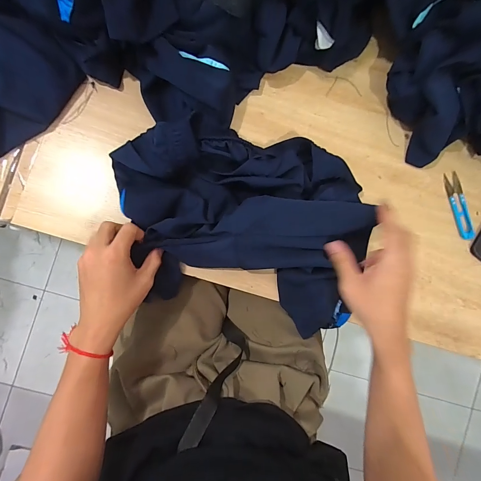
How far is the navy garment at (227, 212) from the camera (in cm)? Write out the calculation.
Endpoints: (109, 154), (375, 226)
Physical span ≈ 41.2 cm
Span in pixels = √((375 − 109)² + (226 − 154)²) = 276 px
Focal length ≈ 290 px
Distance from the camera = focal length × physical span ÷ span in pixels = 290 × 41.2 ÷ 276 = 43.3 cm
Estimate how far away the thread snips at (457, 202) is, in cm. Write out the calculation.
Endpoints: (451, 173), (471, 240)
Physical span ≈ 12.2 cm
Span in pixels = √((471 − 451)² + (240 − 173)²) = 70 px
Distance from the camera = focal length × physical span ÷ span in pixels = 290 × 12.2 ÷ 70 = 50.5 cm
